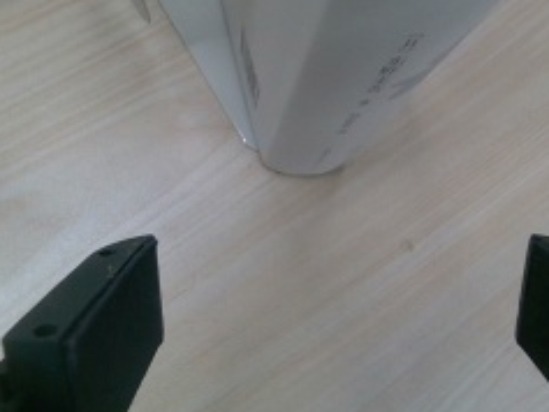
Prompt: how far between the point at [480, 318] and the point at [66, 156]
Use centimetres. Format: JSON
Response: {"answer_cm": 19.2}

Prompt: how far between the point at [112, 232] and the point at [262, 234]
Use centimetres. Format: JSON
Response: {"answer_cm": 6.1}

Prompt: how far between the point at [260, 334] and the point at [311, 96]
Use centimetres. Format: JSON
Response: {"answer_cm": 10.6}

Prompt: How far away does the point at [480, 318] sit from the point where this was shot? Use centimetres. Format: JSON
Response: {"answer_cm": 22.1}

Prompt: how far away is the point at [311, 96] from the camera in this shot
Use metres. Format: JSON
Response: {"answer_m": 0.144}

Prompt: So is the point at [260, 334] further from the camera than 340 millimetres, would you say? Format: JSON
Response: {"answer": false}

